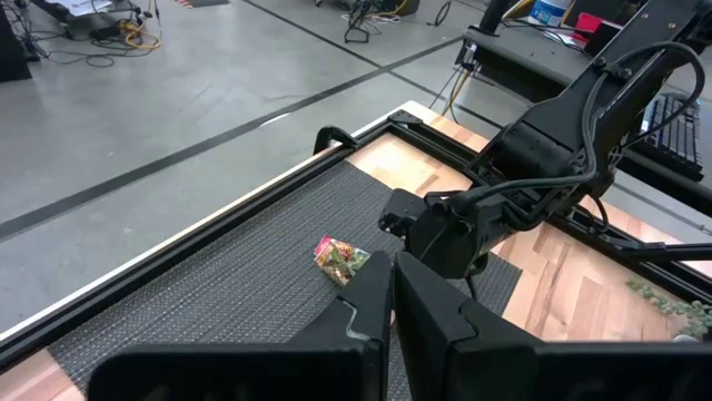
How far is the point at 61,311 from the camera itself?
369mm

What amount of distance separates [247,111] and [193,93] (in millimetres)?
387

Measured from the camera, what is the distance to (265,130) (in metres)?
2.159

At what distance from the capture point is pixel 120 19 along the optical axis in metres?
2.637

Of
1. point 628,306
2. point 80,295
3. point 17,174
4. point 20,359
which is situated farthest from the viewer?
point 17,174

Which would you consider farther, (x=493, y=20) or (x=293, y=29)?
(x=293, y=29)

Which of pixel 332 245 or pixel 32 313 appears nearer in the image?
pixel 332 245

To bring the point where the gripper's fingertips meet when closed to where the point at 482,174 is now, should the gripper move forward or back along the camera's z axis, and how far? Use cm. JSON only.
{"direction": "forward", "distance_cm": 22.7}

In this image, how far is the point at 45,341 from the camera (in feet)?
1.155

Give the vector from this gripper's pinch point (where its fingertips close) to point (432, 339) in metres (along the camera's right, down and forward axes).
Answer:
(0.004, 0.006, -0.042)

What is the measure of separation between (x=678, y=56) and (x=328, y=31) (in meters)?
3.629

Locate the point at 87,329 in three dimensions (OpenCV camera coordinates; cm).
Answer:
(-28.3, 13.0, 37.1)

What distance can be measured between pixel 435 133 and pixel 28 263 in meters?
1.492

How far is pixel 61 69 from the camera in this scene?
220.1cm

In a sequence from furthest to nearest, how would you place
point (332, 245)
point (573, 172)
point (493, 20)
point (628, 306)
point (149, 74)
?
point (149, 74), point (493, 20), point (628, 306), point (332, 245), point (573, 172)

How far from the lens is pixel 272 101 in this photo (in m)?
2.406

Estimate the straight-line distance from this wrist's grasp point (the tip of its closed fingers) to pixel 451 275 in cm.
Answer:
21.1

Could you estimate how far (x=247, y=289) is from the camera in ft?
1.455

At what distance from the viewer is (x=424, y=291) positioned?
0.255 ft

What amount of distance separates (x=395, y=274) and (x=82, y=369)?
40.0 cm

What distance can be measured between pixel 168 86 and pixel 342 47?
5.421ft

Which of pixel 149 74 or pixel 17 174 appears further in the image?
pixel 149 74

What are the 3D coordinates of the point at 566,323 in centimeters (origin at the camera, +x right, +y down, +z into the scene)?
(29.5, 16.9, 50.6)

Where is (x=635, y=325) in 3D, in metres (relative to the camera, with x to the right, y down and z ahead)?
(0.412, 0.181, 0.529)

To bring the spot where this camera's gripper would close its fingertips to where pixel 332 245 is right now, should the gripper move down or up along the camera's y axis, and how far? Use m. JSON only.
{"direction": "down", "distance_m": 0.039}

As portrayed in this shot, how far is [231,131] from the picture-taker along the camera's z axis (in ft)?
6.836

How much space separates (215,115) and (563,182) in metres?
2.209
